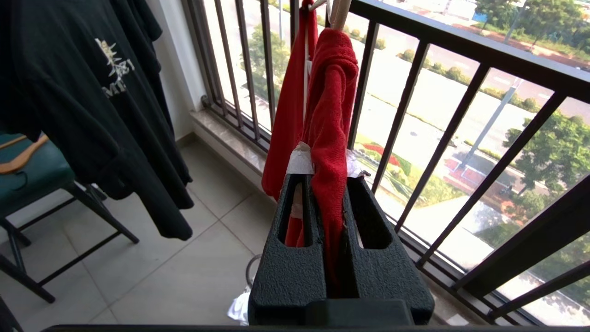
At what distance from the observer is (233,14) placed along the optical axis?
120.1 cm

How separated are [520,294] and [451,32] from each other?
0.818 meters

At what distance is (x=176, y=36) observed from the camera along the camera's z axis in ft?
4.710

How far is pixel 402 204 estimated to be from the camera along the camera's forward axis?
3.494 feet

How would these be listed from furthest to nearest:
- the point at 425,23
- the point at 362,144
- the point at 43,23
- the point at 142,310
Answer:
1. the point at 142,310
2. the point at 362,144
3. the point at 425,23
4. the point at 43,23

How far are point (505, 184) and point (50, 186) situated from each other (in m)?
1.420

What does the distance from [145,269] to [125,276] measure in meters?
0.092

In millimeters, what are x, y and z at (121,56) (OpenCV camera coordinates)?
(-416, -261, 700)

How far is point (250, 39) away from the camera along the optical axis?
3.977ft

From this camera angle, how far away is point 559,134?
601 mm

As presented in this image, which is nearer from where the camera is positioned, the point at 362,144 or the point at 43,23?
the point at 43,23

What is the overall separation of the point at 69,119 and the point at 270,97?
0.830 m

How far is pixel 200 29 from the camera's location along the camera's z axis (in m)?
1.407

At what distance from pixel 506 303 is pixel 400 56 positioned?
0.824m

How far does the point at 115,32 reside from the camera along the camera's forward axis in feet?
2.260

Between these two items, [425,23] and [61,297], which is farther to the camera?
[61,297]

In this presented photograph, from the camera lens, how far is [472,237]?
0.937 metres

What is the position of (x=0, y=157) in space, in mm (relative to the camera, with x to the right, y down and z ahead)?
(-1047, -28, 1038)

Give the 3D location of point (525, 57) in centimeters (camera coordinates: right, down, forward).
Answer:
(40.0, -18.9, 51.5)

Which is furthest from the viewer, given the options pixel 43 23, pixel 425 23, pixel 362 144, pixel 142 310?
pixel 142 310

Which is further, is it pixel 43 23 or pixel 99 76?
pixel 99 76

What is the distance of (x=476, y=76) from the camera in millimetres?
617

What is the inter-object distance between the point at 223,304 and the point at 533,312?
1131mm
